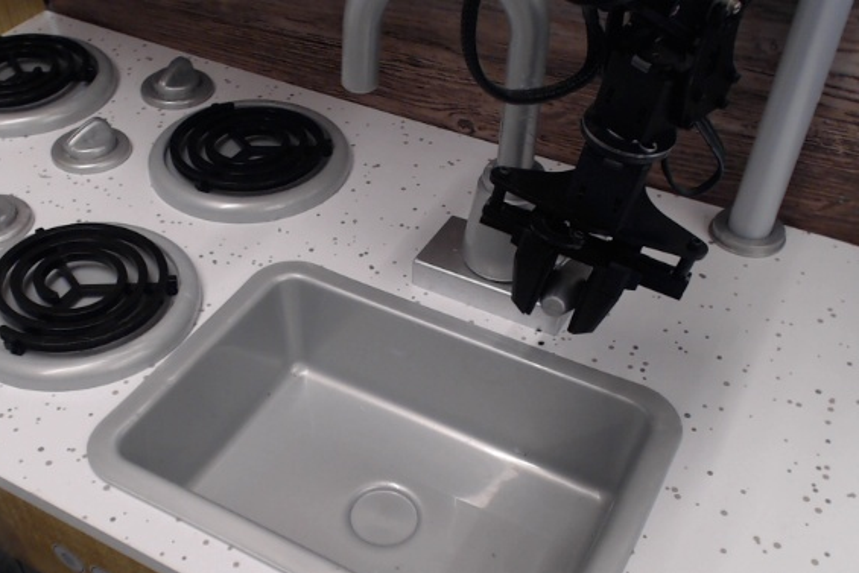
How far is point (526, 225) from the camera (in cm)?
43.1
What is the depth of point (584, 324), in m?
0.454
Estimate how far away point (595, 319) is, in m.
0.449
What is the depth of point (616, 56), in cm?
36.3
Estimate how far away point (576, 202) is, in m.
0.411
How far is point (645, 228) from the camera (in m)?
0.417
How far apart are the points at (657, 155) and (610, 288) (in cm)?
7.3
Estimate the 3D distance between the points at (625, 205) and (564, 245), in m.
0.042
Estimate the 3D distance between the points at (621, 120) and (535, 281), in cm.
9.5
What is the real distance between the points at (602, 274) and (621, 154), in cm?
6.8
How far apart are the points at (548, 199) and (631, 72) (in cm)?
7.5
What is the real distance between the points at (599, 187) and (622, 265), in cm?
4.1
